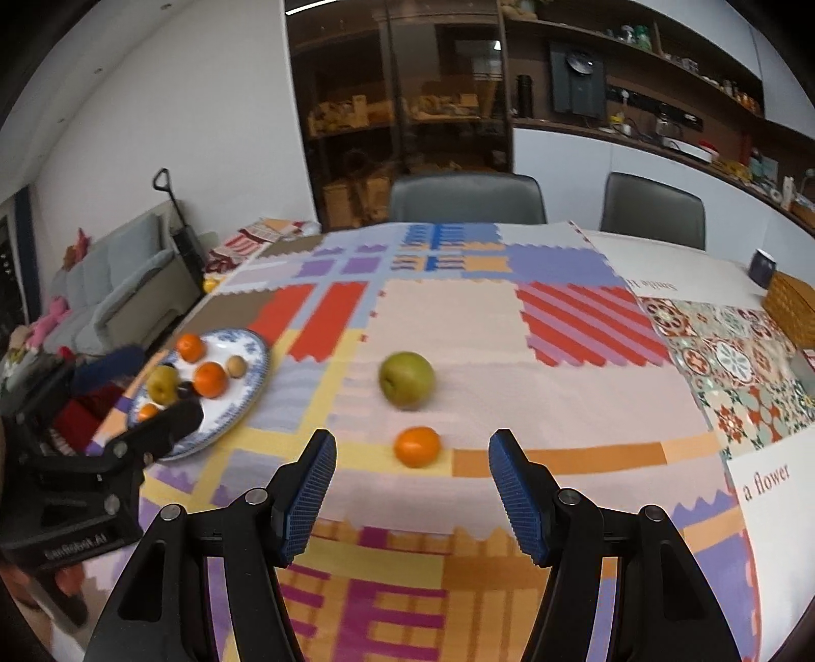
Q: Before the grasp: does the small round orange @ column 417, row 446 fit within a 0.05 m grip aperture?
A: Yes
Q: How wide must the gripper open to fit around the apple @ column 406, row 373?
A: 0.048 m
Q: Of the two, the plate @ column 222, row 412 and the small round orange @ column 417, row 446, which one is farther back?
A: The plate
